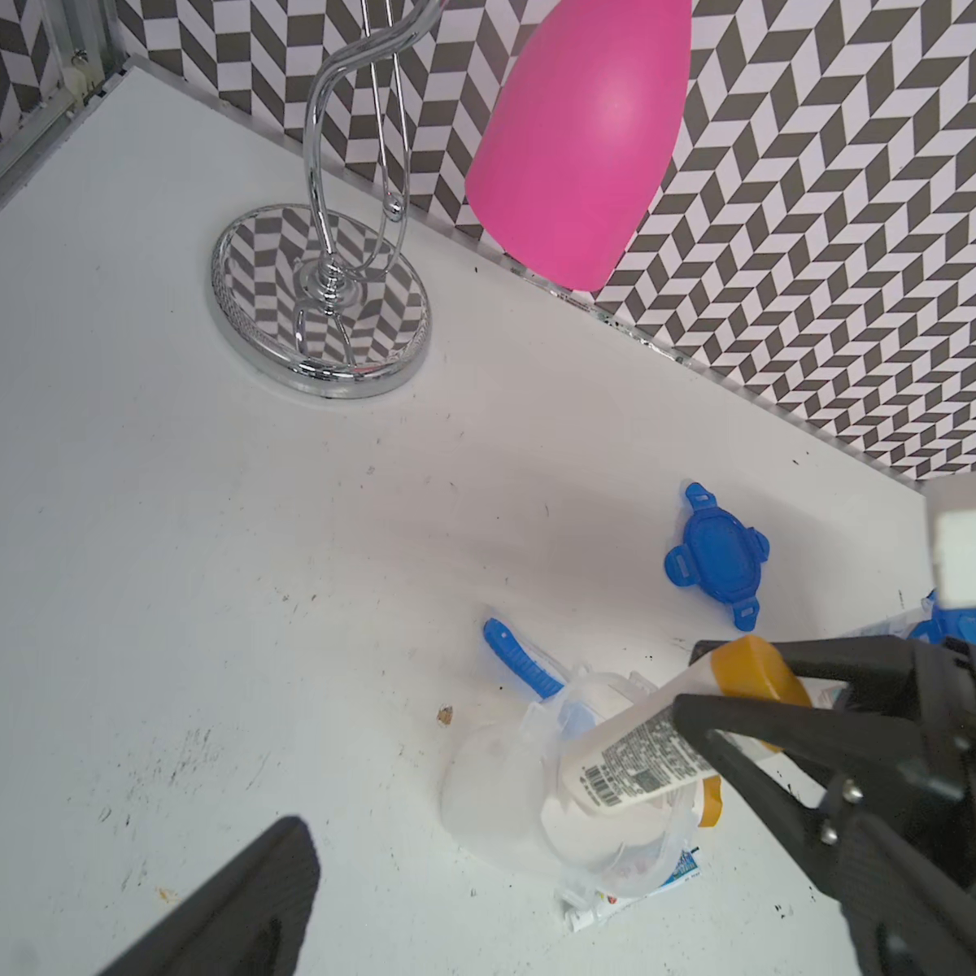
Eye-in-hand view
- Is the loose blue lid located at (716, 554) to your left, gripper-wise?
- nope
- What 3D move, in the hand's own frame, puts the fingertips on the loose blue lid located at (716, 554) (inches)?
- right: 5.8 inches, down: 6.1 inches, forward: 14.3 inches
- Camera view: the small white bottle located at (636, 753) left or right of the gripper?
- right
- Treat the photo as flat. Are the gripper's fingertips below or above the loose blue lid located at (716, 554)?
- below
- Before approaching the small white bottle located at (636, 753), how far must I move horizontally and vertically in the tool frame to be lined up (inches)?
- right: 1.4 inches, down: 3.6 inches
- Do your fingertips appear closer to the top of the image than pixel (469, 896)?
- yep
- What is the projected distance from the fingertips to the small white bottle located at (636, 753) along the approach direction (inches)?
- 3.9 inches
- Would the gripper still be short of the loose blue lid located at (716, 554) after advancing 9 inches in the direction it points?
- yep
